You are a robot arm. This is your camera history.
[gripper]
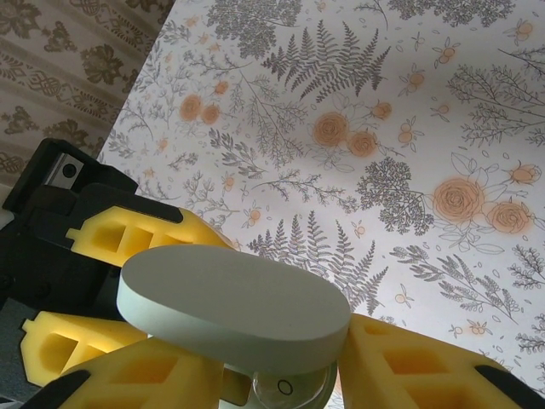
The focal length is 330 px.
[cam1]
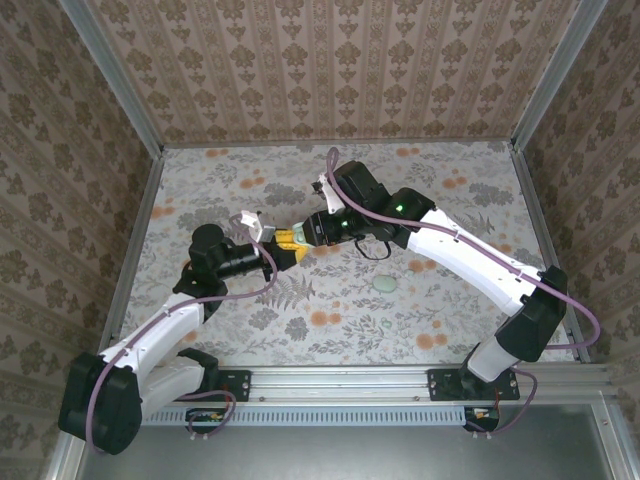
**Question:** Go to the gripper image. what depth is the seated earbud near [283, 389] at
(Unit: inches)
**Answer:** 3.3 inches

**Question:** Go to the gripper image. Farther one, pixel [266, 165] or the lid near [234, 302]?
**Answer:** pixel [266, 165]

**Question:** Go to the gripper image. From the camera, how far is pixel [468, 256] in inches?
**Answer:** 11.4 inches

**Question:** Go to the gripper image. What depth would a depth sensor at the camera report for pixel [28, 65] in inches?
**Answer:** 19.3 inches

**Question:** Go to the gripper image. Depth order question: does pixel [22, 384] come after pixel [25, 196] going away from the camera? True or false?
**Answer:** false

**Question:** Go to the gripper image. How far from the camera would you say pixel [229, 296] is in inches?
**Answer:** 3.0 inches

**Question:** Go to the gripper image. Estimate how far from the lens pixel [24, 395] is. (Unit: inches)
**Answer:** 4.0 inches

